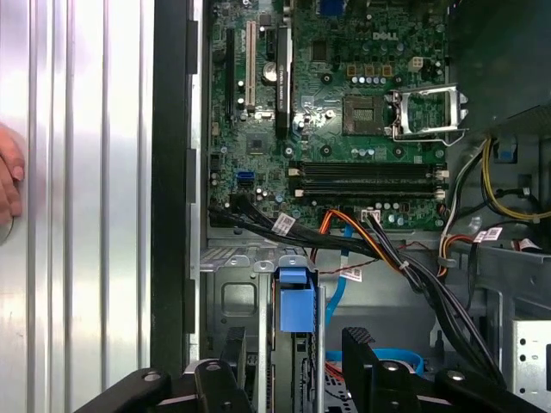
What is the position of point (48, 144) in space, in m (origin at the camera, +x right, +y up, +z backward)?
(-0.245, 0.071, -0.368)

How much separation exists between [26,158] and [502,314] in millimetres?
477

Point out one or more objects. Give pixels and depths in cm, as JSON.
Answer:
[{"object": "disk", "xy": [294, 308], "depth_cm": 21.0}, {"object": "motherboard", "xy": [344, 172], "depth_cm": 34.6}]

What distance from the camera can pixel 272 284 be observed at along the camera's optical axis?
21.6cm

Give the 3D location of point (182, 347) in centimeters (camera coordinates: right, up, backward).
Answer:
(-5.2, -7.8, -19.4)

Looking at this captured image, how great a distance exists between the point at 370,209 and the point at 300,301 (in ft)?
0.506

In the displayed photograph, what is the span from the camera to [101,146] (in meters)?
0.369

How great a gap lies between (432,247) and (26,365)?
0.452 m

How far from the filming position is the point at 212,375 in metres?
0.102

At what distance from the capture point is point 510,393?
3.76 inches

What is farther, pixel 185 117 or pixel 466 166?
pixel 466 166

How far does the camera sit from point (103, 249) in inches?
14.47

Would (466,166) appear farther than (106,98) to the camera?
No

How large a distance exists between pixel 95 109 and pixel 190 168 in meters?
0.240

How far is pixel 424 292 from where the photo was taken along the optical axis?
0.287m

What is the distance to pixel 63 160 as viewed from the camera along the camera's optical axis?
368mm

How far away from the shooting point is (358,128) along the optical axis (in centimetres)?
35.0

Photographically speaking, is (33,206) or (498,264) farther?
(33,206)
